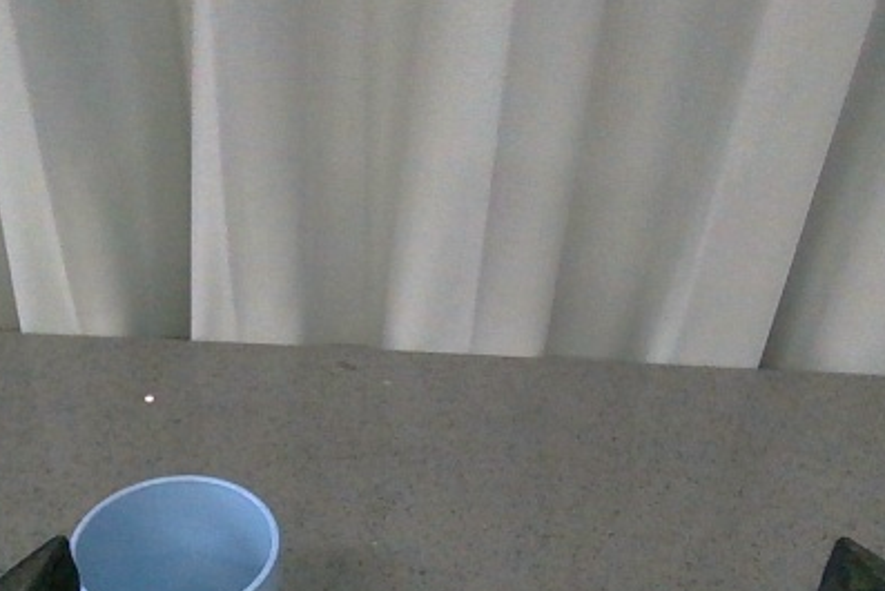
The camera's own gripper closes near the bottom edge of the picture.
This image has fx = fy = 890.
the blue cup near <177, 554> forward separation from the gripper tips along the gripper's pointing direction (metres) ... 0.219
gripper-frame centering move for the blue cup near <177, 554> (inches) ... 3.4 to the left, 7.4 down
